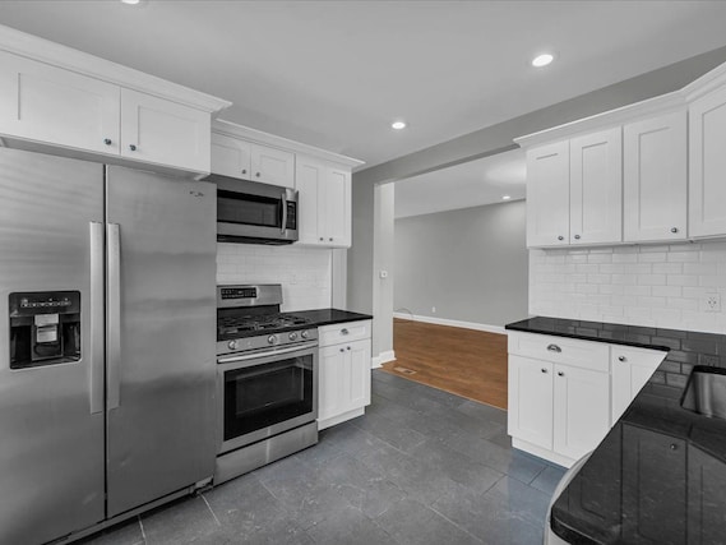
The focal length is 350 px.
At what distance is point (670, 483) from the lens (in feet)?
1.97

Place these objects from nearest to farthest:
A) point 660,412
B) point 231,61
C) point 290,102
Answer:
point 660,412
point 231,61
point 290,102

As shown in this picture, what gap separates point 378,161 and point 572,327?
3.01 meters

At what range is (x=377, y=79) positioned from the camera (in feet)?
8.38

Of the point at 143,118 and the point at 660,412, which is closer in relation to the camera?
the point at 660,412

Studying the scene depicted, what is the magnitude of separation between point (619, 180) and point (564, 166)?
376 millimetres

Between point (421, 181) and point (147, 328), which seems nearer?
point (147, 328)

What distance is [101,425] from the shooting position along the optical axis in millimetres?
1770

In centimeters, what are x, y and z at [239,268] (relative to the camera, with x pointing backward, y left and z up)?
(-301, 107, 3)

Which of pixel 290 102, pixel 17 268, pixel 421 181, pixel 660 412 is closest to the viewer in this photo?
pixel 660 412

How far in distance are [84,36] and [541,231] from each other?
3325 mm

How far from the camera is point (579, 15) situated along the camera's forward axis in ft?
6.18

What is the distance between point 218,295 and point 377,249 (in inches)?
95.4

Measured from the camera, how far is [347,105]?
2.96 m

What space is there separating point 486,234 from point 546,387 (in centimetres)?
537

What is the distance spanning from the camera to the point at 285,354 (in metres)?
2.48

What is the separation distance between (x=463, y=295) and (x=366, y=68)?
238 inches

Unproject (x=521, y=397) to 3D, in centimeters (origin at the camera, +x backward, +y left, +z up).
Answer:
(-251, -115, -91)

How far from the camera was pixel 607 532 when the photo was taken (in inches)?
19.3

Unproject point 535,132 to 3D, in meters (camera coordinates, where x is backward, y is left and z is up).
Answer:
(-2.94, -1.47, 1.20)

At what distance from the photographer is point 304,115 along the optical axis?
10.4ft

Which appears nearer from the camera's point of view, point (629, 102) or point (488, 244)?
point (629, 102)

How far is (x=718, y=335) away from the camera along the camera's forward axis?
2140 mm
